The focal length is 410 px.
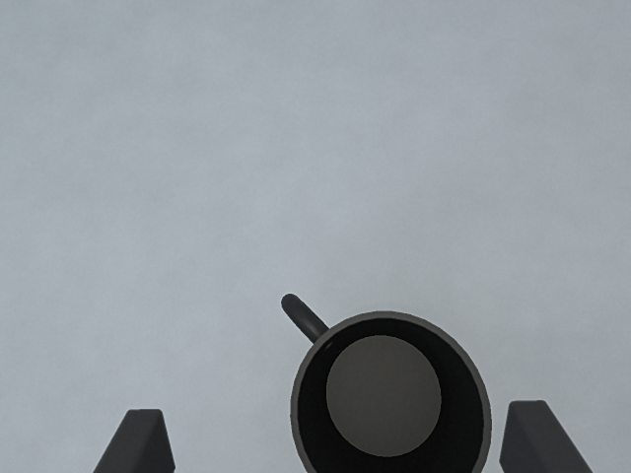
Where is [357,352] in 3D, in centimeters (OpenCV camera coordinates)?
(2.9, 7.9, 28.4)

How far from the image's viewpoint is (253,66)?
0.372 metres

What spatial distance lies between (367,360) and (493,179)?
163mm

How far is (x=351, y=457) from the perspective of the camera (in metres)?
0.234

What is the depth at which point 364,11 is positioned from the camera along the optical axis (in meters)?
0.374

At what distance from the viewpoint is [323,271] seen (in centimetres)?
30.8

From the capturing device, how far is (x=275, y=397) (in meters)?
0.286

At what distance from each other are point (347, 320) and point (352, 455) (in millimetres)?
107

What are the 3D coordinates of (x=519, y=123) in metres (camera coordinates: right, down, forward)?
(0.158, -0.088, 0.322)

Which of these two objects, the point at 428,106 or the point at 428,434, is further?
the point at 428,106

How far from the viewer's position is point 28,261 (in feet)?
1.129

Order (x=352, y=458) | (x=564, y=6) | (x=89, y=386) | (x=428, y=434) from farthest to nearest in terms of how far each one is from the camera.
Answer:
1. (x=564, y=6)
2. (x=89, y=386)
3. (x=428, y=434)
4. (x=352, y=458)

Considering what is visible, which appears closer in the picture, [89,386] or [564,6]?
[89,386]

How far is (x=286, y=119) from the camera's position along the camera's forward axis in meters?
0.351

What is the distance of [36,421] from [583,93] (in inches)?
18.93

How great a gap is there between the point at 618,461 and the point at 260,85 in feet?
1.222

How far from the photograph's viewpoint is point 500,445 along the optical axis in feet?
0.851
